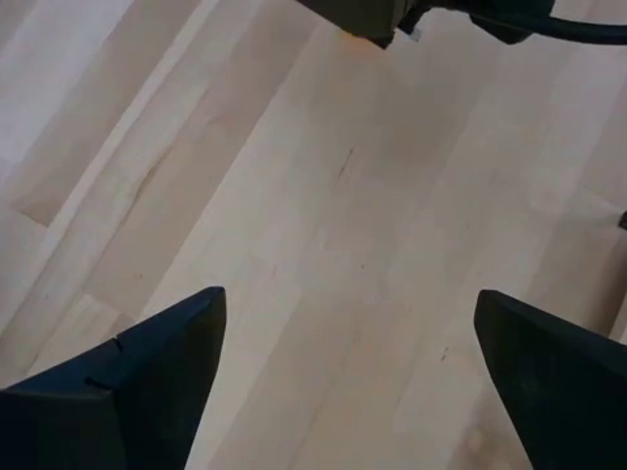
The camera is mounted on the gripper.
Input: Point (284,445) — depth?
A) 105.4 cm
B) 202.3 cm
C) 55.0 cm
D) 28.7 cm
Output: D)
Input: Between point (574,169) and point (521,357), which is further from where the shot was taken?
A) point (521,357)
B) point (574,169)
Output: B)
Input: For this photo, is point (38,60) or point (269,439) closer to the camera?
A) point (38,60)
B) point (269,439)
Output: B)
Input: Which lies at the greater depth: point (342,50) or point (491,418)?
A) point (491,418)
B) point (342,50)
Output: B)
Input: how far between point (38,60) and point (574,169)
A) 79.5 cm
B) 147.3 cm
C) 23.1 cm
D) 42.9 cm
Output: D)
